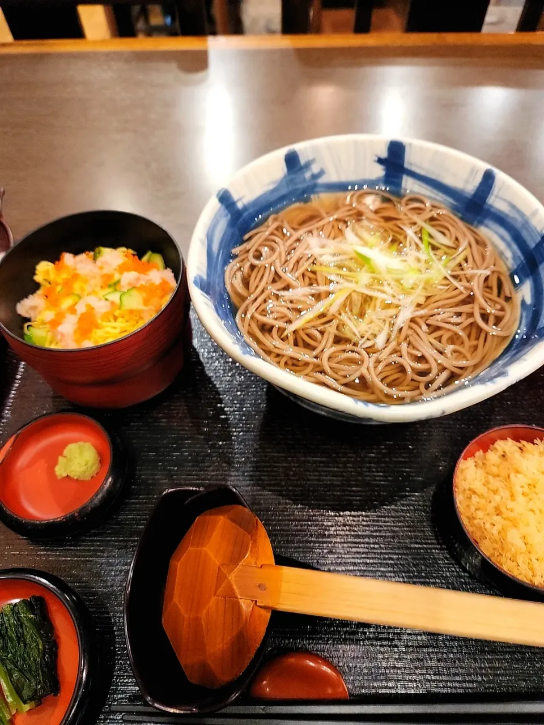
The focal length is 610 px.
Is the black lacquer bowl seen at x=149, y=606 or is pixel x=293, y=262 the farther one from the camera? pixel x=293, y=262
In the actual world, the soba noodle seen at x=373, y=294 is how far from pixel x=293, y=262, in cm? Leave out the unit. 6
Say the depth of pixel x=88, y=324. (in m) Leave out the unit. 0.37
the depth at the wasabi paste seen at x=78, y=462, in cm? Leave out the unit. 35
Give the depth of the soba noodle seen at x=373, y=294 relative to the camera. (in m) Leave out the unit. 0.38
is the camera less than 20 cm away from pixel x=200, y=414 No.
